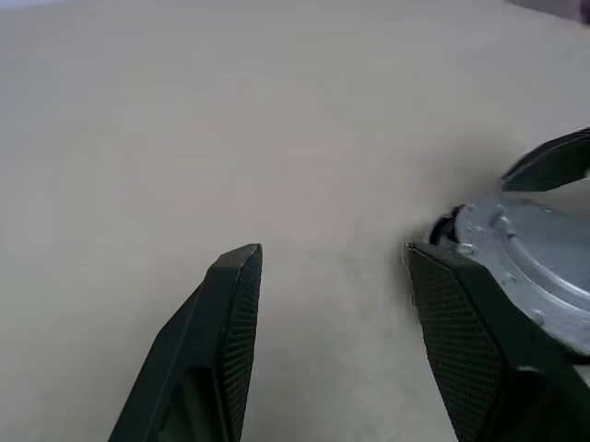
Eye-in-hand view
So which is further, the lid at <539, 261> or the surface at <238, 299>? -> The lid at <539, 261>
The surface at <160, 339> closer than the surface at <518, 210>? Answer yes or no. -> Yes
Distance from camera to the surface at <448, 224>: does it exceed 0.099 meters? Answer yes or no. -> Yes
